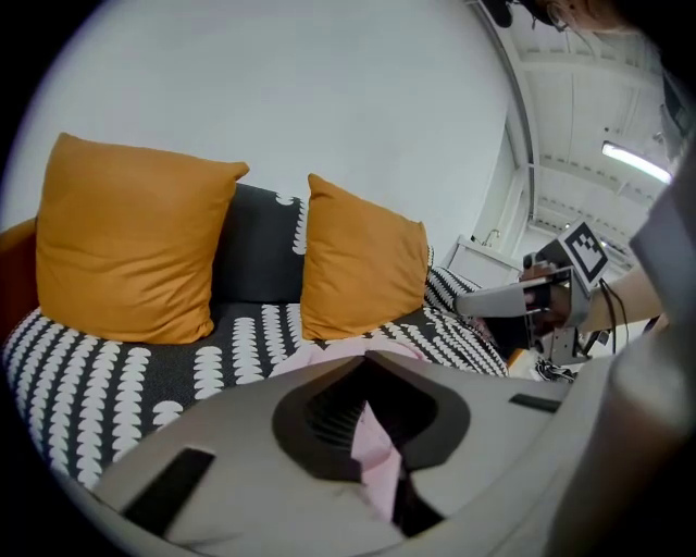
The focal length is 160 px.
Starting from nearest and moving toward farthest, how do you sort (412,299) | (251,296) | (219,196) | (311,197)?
(219,196) → (311,197) → (251,296) → (412,299)

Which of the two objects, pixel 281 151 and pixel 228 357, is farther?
pixel 281 151

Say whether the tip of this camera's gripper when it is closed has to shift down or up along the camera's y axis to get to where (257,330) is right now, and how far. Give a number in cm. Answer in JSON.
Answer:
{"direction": "down", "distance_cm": 6.4}

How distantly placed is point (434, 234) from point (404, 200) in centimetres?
33.3

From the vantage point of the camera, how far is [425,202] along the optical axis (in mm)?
723

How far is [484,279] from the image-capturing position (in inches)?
36.39

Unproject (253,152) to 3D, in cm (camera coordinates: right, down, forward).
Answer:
(-25.7, -32.8, 33.7)

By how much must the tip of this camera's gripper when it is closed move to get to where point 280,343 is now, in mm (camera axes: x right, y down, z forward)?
(-153, 85, 198)

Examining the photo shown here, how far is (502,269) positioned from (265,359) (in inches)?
50.48

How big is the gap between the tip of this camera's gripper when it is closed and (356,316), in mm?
282

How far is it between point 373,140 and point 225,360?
0.72 m

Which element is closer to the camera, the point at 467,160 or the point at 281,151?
the point at 281,151

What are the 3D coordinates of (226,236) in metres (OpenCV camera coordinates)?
(-0.286, -0.091, 0.321)

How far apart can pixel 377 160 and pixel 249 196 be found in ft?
1.46

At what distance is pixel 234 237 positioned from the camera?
1.089ft

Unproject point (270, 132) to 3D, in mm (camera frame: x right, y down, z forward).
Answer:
(-216, -387, 329)

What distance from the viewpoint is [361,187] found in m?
0.53

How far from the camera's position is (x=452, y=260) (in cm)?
109.4

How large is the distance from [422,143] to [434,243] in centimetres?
53.6

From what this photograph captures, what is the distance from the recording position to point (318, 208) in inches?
13.02

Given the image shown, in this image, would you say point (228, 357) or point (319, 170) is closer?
point (228, 357)

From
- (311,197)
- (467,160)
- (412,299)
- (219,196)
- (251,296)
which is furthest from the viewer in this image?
(467,160)

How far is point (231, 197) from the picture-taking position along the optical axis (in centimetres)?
23.5

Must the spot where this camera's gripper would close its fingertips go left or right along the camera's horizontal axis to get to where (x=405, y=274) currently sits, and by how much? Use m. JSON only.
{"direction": "right", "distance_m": 0.151}

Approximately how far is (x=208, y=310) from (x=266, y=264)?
0.587 ft

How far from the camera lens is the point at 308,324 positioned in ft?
1.17

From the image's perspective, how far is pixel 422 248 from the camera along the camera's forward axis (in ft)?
1.73
